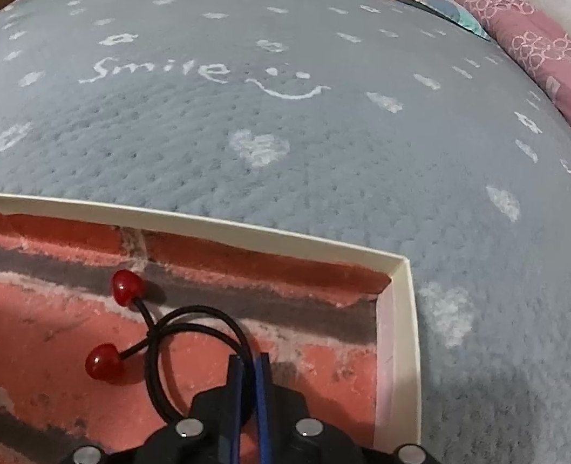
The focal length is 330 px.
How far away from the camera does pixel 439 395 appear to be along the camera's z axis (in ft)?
0.44

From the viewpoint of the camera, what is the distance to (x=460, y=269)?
183 millimetres

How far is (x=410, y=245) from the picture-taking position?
0.19 metres

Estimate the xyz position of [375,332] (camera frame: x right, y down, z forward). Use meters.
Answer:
(0.042, 0.045, 0.145)

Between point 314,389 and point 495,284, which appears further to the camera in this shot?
point 495,284

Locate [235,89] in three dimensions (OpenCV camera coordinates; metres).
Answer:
(-0.039, -0.123, 0.265)

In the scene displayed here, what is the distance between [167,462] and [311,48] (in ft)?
1.38

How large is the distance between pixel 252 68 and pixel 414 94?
0.18 meters

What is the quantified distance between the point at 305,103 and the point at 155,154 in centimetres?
13.5

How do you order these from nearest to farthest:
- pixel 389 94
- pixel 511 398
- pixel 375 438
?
pixel 375 438
pixel 511 398
pixel 389 94

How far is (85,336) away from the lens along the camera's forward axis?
119 mm

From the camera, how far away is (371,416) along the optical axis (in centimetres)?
12.1

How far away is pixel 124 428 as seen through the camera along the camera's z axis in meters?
0.10

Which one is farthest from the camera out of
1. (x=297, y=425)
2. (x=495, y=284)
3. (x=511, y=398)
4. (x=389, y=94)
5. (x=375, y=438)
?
(x=389, y=94)

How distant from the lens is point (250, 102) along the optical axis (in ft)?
0.83

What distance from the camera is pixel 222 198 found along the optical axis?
0.593 ft

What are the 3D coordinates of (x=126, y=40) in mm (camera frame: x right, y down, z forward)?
(-187, -249, 332)

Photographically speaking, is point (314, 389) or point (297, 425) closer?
point (297, 425)

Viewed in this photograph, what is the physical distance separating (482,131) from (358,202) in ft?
0.77

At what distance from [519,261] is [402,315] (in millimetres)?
145

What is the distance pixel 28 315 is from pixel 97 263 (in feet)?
0.14

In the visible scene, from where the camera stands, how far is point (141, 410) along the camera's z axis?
4.18 inches

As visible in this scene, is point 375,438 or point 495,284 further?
point 495,284
